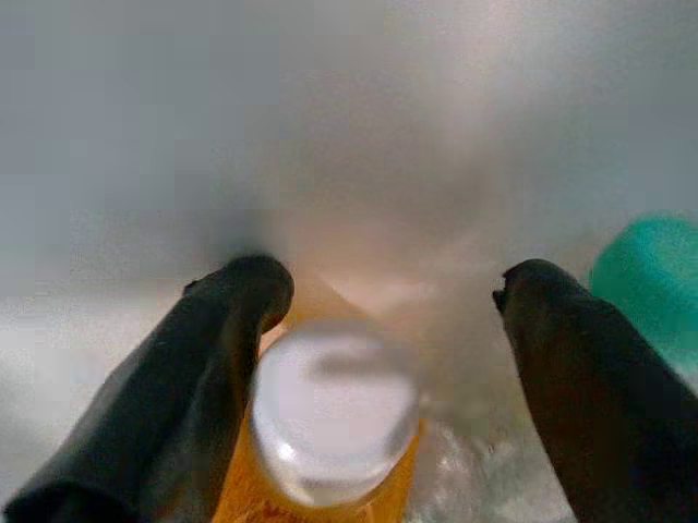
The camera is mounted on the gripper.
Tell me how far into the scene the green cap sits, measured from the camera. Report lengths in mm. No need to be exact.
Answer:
89 mm
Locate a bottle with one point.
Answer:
(333,425)
